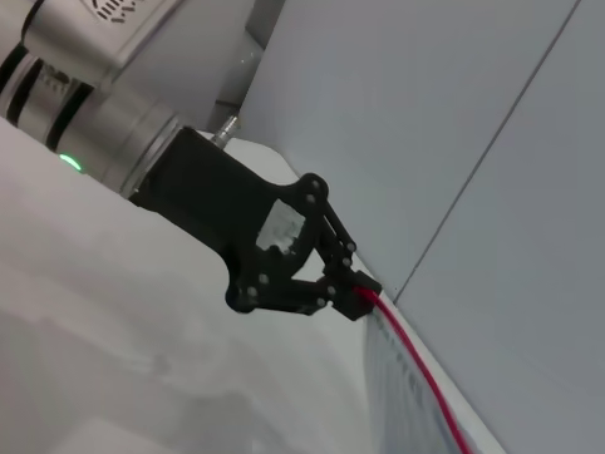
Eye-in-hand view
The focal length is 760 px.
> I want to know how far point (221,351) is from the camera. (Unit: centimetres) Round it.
51 cm
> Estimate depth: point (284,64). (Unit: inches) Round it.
36 in
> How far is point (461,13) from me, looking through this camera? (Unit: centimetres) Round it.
67 cm
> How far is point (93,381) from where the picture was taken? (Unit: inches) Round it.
17 in
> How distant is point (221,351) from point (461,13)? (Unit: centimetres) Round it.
37 cm
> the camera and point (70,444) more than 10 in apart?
yes
